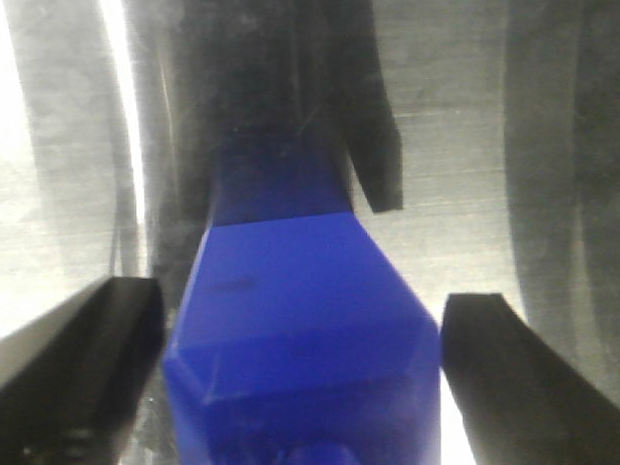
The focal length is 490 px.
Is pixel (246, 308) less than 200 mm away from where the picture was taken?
Yes.
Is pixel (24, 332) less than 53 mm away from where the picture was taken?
No.
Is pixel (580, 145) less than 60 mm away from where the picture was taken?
No.
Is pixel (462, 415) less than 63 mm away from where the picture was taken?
No.
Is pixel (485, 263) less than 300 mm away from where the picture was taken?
Yes.
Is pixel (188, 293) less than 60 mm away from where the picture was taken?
No.
